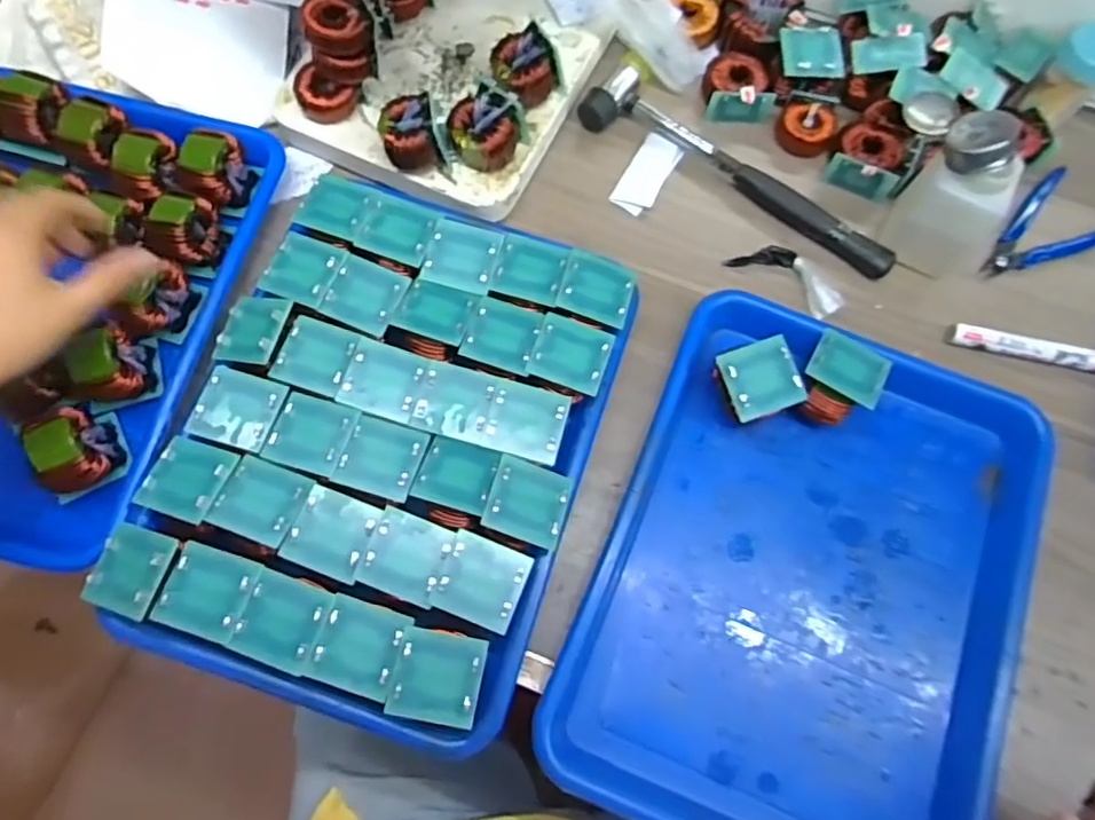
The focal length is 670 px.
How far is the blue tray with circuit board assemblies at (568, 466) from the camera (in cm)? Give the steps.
Endpoints: (289, 207), (145, 651)
Real span ~ 28.7 cm
Span in pixels = sqrt((289 - 145)**2 + (651 - 207)**2) = 467 px
Distance from the camera = focal length * real span / span in pixels = 670 * 28.7 / 467 = 41.2 cm
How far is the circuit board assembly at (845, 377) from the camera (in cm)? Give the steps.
Endpoints: (860, 342), (821, 425)
Real span ~ 6.1 cm
Span in pixels = sqrt((860 - 821)**2 + (425 - 342)**2) = 92 px
Distance from the camera = focal length * real span / span in pixels = 670 * 6.1 / 92 = 44.4 cm
